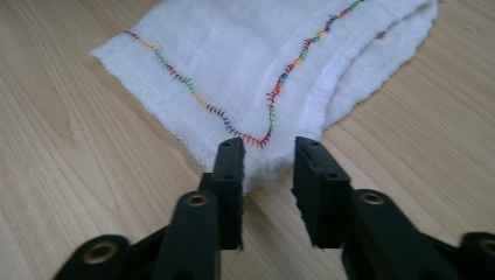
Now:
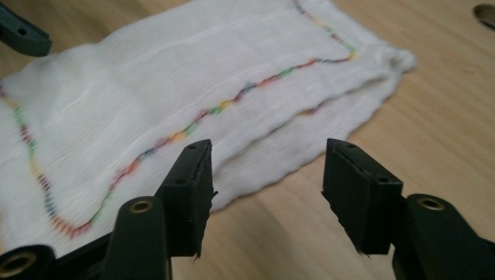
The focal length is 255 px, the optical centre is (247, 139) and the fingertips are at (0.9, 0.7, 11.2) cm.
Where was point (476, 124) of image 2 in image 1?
[474, 74]
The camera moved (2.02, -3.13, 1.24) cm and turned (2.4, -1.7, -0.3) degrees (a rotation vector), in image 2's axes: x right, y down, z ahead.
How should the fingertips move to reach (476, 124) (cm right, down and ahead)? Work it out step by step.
In image 1: (474, 74)
Lens distortion: small
With the camera's turn undone = (474, 74) rotated by (-2.4, 1.7, 0.3) degrees = (486, 85)
Disparity in y = 85 - 124 = -39 px
Pixels from centre = 85 - 139 = -54 px
Depth = (focal length * move down - pixels from centre * move ahead) / disparity = (255 * (-3.13) - (-54) * 1.24) / (-39) = (-798.15 - (-66.96)) / (-39) = -731.19 / (-39) = 18.7 cm
Right of the camera ≈ 17.1 cm
Down from the camera ≈ -1.2 cm
Offset = (right, down, depth) - fingertips = (17.1, -1.2, 18.7) - (0.9, 0.7, 11.2) = (16.2, -1.9, 7.5) cm
Between the fingers? no
